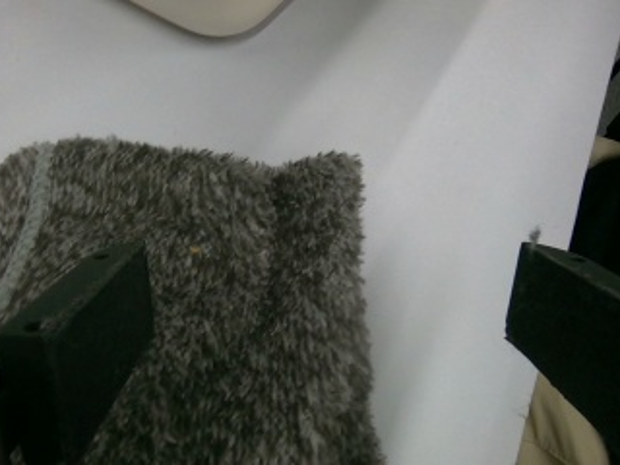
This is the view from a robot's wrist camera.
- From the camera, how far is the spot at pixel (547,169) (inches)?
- 8.6 in
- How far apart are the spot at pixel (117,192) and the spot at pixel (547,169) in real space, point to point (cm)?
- 20.2 cm
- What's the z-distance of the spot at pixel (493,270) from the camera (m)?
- 0.188 m
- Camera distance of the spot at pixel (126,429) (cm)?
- 10.5 cm
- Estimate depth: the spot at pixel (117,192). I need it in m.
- 0.142 m
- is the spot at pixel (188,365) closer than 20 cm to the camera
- Yes
